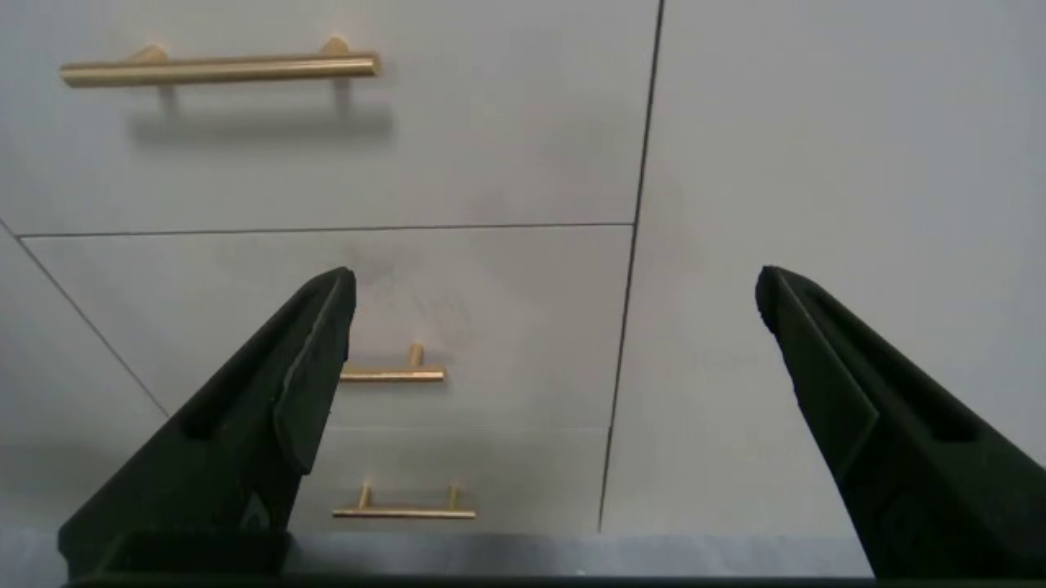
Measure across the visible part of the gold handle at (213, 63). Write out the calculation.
True size ≈ 13.0 cm
Edge pixels: (61, 70), (376, 56)
Size in the image = √((376 - 61)² + (70 - 56)²) = 315 px
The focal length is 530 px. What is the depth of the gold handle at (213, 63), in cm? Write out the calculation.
Depth = focal length · true size / size in the image = 530 · 13.0 / 315 = 21.9 cm
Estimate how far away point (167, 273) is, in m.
0.327
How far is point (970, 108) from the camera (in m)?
0.237
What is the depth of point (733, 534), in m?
0.567
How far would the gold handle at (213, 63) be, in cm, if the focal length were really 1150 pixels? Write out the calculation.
Depth = focal length · true size / size in the image = 1150 · 13.0 / 315 = 47.5 cm
